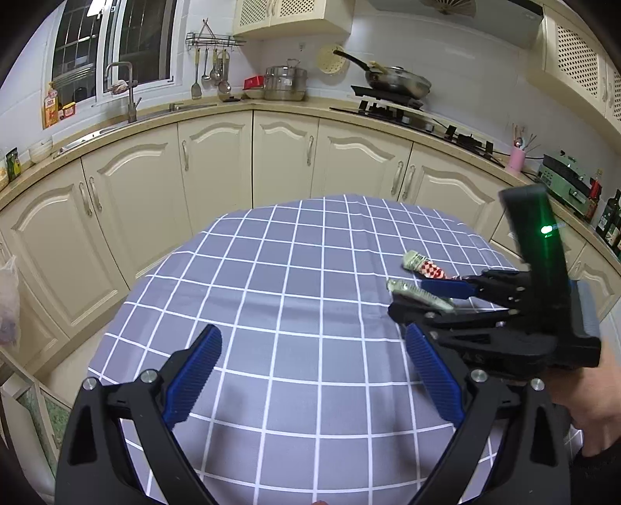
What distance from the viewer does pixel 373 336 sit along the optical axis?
0.181 metres

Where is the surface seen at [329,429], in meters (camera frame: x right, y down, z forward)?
(0.011, 0.107, 0.123)

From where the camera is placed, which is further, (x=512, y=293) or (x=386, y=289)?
(x=386, y=289)

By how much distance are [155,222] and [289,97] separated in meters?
1.072

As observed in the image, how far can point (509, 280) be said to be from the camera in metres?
0.157

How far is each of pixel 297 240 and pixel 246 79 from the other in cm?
180.9

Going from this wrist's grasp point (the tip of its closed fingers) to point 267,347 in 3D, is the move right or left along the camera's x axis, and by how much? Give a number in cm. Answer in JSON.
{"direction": "left", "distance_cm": 3.3}

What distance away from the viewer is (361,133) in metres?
0.818

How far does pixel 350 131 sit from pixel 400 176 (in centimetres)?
26.4

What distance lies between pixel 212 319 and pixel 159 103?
1.561 metres

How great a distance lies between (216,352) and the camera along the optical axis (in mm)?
103

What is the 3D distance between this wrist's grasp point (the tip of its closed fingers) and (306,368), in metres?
0.049

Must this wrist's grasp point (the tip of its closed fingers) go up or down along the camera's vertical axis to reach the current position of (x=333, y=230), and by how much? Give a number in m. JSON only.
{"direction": "up", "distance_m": 0.070}

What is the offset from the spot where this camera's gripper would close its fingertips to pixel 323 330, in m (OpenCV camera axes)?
(0.009, 0.021, 0.052)

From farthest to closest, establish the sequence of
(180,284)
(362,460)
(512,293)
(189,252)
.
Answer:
1. (189,252)
2. (180,284)
3. (512,293)
4. (362,460)

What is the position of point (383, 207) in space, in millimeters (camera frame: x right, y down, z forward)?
(111, -81, 355)

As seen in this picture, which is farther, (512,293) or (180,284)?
(180,284)

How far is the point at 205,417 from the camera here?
117 millimetres

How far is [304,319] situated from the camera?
0.617ft

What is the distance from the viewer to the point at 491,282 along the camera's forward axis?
0.166m

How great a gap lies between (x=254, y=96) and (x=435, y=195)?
54.22 inches

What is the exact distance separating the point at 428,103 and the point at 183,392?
4.846ft

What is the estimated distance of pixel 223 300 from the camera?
19.3cm

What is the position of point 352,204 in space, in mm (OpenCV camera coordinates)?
(60, -82, 348)

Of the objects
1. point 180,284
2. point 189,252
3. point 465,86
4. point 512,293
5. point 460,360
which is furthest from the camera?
point 465,86

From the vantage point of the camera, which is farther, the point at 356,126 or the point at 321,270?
the point at 356,126

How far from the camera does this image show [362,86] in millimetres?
1153
